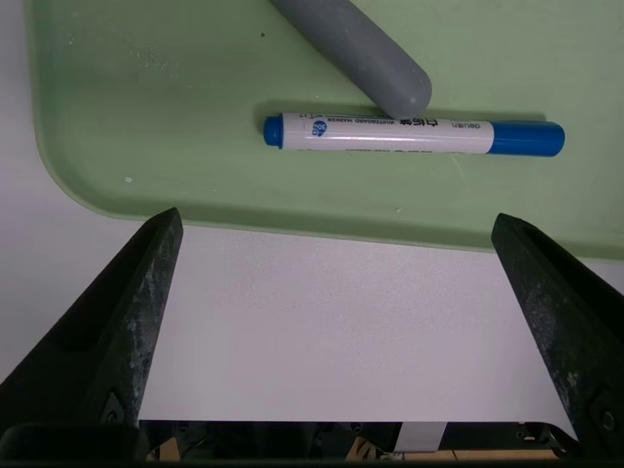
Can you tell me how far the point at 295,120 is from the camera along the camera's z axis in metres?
0.18

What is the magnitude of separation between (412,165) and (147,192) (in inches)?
5.16

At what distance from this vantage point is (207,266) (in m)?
0.22

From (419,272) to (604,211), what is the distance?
0.11 m

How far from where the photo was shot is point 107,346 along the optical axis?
7.4cm

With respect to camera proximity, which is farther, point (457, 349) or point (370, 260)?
point (457, 349)

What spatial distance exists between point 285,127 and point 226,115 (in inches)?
1.19

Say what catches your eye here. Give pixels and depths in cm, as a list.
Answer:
- blue-and-white marker (382, 132): 18.9 cm
- green tray (149, 98): 18.1 cm

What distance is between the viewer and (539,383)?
29.9 cm

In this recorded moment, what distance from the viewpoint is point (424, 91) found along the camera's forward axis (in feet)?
0.59

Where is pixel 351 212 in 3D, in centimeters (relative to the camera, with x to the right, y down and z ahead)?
(2.1, -1.1, 22.0)

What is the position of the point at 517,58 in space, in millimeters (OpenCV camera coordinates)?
(98, -84, 201)

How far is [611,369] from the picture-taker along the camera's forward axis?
76 mm

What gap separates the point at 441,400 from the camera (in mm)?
290

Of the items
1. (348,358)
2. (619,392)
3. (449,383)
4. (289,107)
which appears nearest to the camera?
(619,392)

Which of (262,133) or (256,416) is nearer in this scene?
(262,133)

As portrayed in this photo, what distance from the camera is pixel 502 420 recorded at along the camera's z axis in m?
0.31

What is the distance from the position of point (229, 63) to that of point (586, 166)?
0.20m
